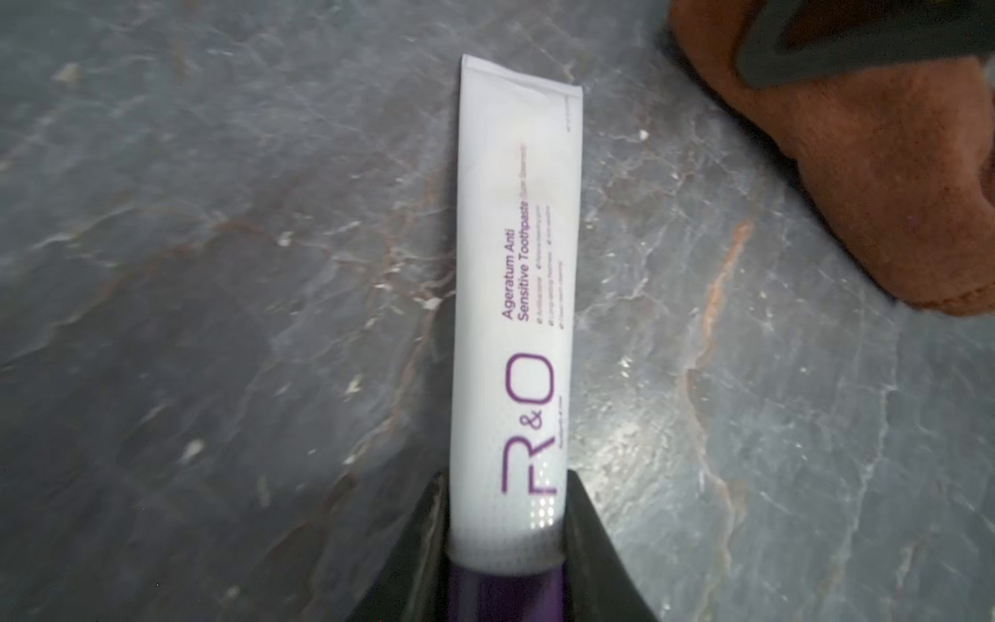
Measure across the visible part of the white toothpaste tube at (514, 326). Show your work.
True span ≈ 15.3 cm
Edge pixels: (508, 576), (521, 74)
Span in the image = √((521 − 508)² + (576 − 74)²) = 502 px
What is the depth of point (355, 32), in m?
0.129
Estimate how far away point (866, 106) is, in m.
0.122
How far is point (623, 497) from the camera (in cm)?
11.2
